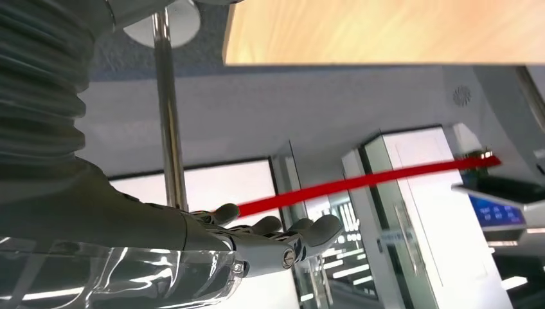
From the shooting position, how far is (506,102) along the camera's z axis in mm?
1199

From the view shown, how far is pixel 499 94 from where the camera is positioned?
1.213m

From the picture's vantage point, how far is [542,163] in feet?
3.530

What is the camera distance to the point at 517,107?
1.186 m
